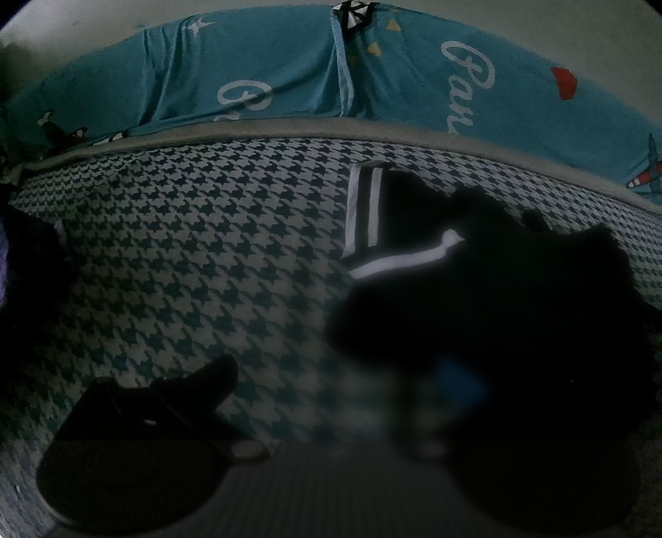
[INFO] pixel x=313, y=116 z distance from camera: 35.1 cm
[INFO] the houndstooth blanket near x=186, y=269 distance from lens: 22.4 cm
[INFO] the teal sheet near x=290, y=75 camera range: 32.1 cm
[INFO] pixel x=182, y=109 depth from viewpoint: 33.8 cm
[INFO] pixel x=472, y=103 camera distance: 33.4 cm
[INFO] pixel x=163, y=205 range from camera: 26.5 cm
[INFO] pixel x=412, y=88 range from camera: 32.7 cm
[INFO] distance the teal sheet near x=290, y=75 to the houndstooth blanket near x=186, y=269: 27.6 cm
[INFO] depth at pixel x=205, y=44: 28.5 cm
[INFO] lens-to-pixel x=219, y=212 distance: 25.9 cm
